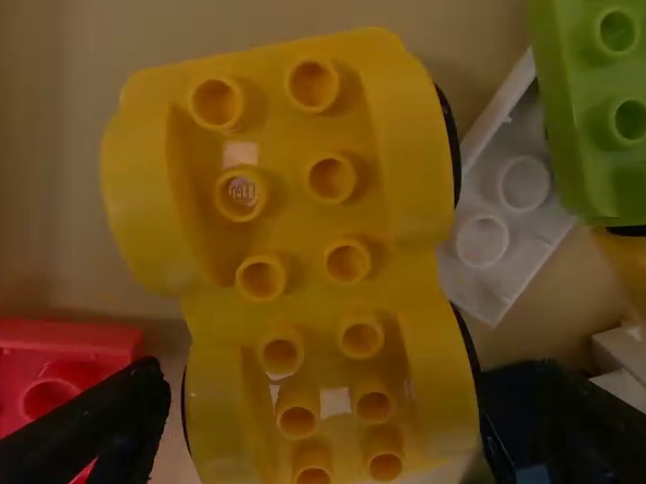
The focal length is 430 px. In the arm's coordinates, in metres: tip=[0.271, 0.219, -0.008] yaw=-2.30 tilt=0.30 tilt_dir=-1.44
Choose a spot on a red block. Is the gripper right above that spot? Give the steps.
Red block: at (41, 366)
Going straight down, the gripper lands at: (347, 382)
Error right in the picture ≈ -0.064 m
Error up in the picture ≈ 0.007 m
Picture right, in the arm's axes = (cos(yaw), sin(yaw)) = (cos(-2.30), sin(-2.30)) = (-0.666, -0.746)
Picture up, in the arm's axes = (-sin(yaw), cos(yaw)) = (0.746, -0.666)
Move = error right × picture right + error up × picture up = -0.064 × (-0.666, -0.746) + 0.007 × (0.746, -0.666) = (0.048, 0.043) m
New position = tip + move = (0.271, 0.219) + (0.048, 0.043) = (0.319, 0.262) m
Length of the move = √(0.048² + 0.043²) = 0.064 m
Lined up (within 0.02 m)? 0.064 ≥ 0.02, so no
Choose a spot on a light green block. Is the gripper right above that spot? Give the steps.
Light green block: at (612, 105)
Going straight down, the gripper lands at: (347, 382)
Error right in the picture ≈ 0.045 m
Error up in the picture ≈ 0.059 m
Picture right, in the arm's axes = (cos(yaw), sin(yaw)) = (cos(-2.30), sin(-2.30)) = (-0.666, -0.746)
Picture up, in the arm's axes = (-sin(yaw), cos(yaw)) = (0.746, -0.666)
Move = error right × picture right + error up × picture up = 0.045 × (-0.666, -0.746) + 0.059 × (0.746, -0.666) = (0.014, -0.073) m
New position = tip + move = (0.271, 0.219) + (0.014, -0.073) = (0.285, 0.146) m
Length of the move = √(0.014² + (-0.073)²) = 0.074 m
Lined up (within 0.02 m)? 0.074 ≥ 0.02, so no
